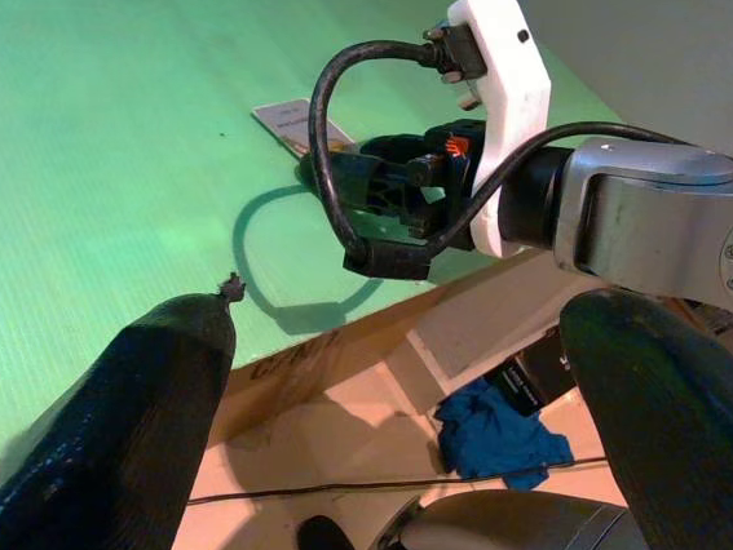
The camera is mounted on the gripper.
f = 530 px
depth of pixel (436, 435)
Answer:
91.2 cm
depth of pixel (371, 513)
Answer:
83.6 cm
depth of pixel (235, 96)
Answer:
31.6 cm
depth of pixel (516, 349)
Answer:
87.8 cm
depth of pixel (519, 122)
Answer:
22.0 cm
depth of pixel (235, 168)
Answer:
28.1 cm
